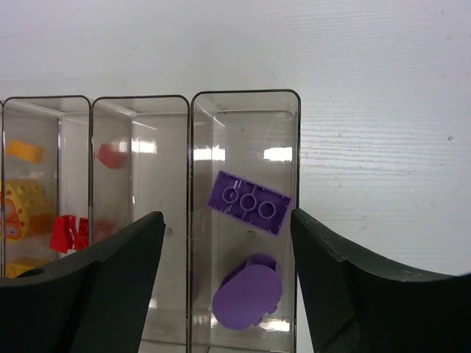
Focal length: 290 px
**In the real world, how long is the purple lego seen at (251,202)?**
Approximately 0.064 metres

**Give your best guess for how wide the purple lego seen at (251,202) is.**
Approximately 0.033 metres

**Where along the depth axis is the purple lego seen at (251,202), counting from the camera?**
Approximately 0.243 metres

